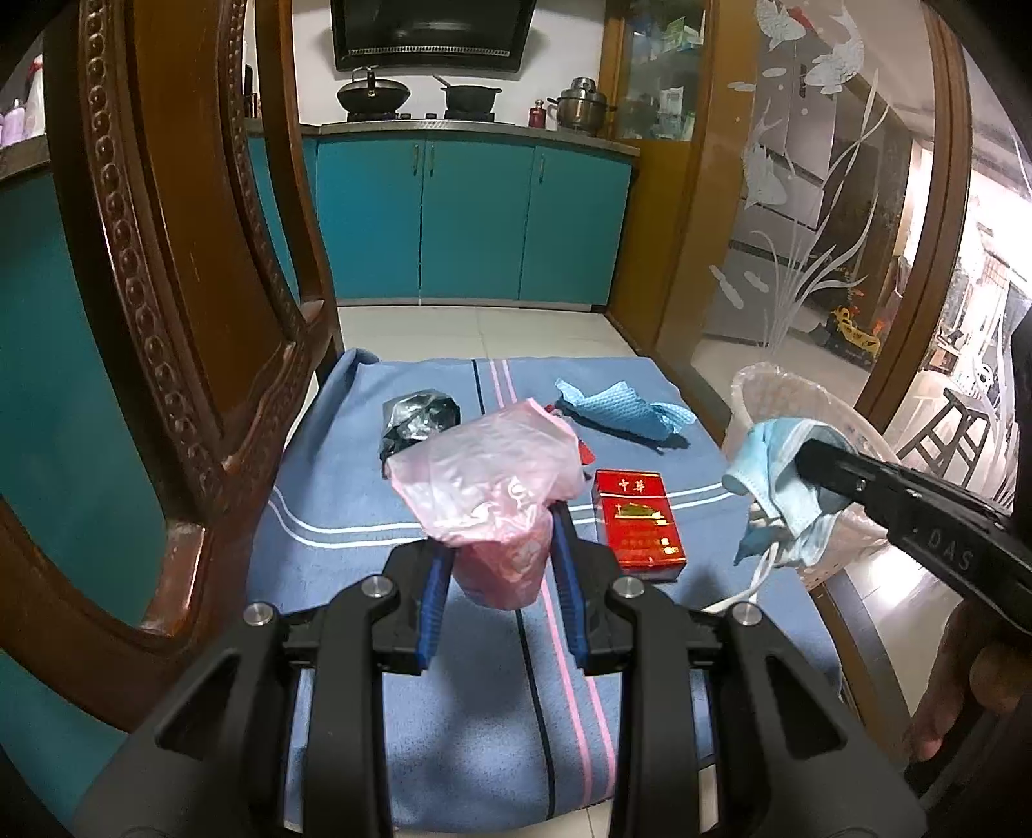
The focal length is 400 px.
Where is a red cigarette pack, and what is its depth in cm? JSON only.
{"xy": [636, 523], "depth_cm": 26.4}
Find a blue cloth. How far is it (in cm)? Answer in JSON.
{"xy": [452, 742], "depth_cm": 15.7}
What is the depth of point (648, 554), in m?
0.24
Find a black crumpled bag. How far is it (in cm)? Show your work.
Location: (416, 419)
Edge pixels: (382, 434), (451, 397)
Size in pixels = √((451 - 382)² + (434 - 397)²) = 78 px
Actual size ≈ 6.6 cm
Depth = focal length · actual size / size in pixels = 400 · 6.6 / 78 = 33.8 cm
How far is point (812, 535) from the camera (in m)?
0.12
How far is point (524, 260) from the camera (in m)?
1.57
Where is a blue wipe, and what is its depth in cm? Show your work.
Location: (620, 413)
Edge pixels: (617, 430), (630, 386)
Size in pixels = √((630 - 617)² + (430 - 386)²) = 46 px
Actual size ≈ 4.3 cm
Depth = focal length · actual size / size in pixels = 400 · 4.3 / 46 = 37.4 cm
